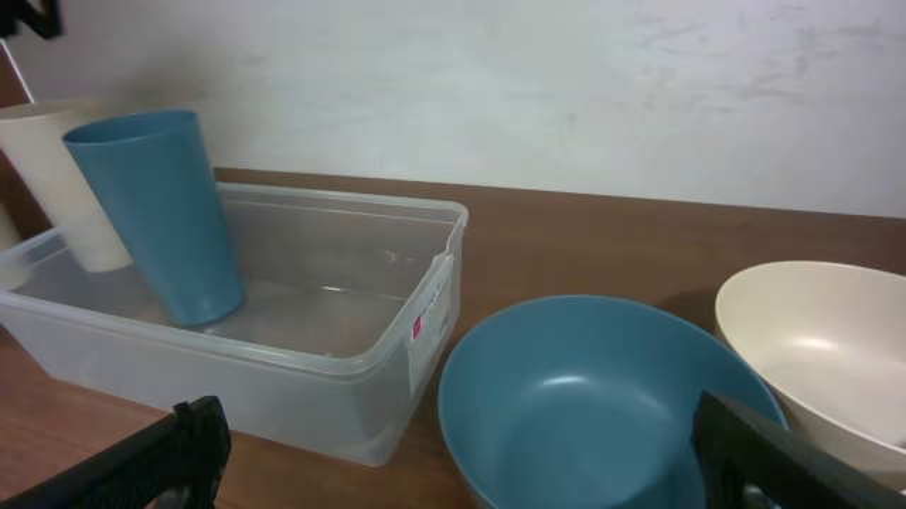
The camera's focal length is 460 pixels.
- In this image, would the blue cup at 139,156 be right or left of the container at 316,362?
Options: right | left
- left
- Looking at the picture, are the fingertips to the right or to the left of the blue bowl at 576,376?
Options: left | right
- left
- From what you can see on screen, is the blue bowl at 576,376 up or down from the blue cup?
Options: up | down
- down
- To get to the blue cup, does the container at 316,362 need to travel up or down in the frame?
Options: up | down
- up
